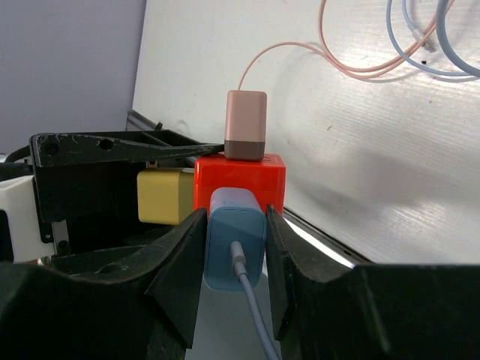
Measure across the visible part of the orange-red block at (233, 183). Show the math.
Physical size ≈ 5.7 cm
Endpoints: (194, 183), (284, 183)
Size in the image = 284 - 194 = 90 px
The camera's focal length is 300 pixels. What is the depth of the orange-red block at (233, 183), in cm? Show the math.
Depth = focal length · physical size / size in the image = 300 · 5.7 / 90 = 19.0 cm
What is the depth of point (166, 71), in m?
0.60
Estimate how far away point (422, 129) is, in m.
0.26
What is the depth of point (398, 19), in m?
0.27
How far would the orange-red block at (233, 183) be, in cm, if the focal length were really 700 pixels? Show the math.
Depth = focal length · physical size / size in the image = 700 · 5.7 / 90 = 44.3 cm
